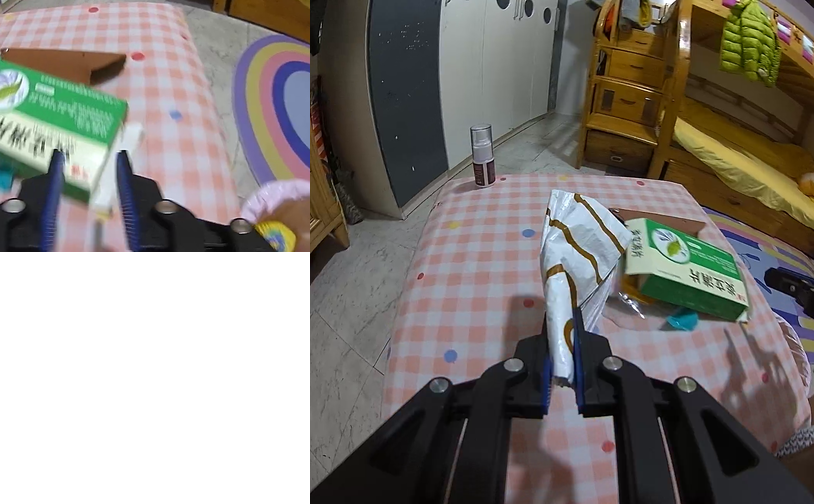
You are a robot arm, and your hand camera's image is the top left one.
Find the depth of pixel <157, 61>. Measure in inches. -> 11.1
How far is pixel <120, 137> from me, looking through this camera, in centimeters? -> 20.8
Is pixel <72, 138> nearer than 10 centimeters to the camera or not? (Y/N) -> N
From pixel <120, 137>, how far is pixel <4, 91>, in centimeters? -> 10.9
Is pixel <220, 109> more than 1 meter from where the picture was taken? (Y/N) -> N
